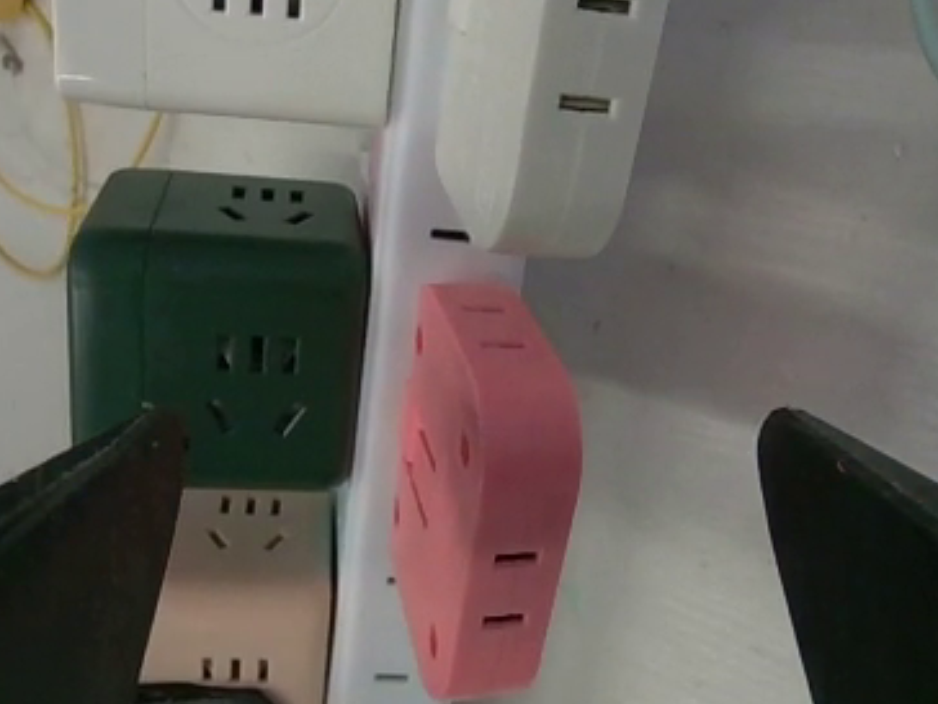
Would pushing the pink plastic plug toward the dark green cube adapter send it rightward in this image?
no
If the dark green cube adapter were removed, would the number of items to the right of the gripper, from the camera's view, go down?
no
